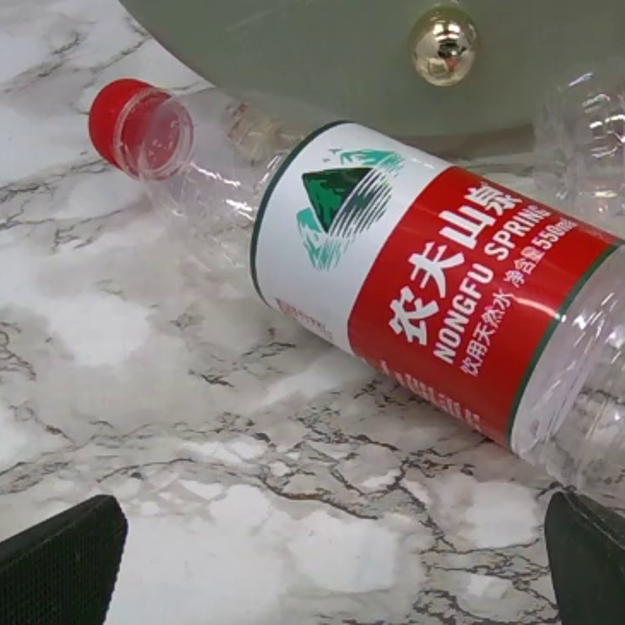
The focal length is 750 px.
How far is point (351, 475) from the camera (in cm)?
22.3
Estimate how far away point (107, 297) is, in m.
0.271
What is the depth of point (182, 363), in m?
0.251
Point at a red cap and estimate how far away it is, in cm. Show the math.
Pixel: (127, 100)
Edge pixels: (105, 159), (139, 80)
Apparent span = sqrt((139 - 105)**2 + (159 - 80)**2) = 86 px
True span ~ 2.9 cm
Distance = focal length * true span / apparent span = 750 * 2.9 / 86 = 25.3 cm
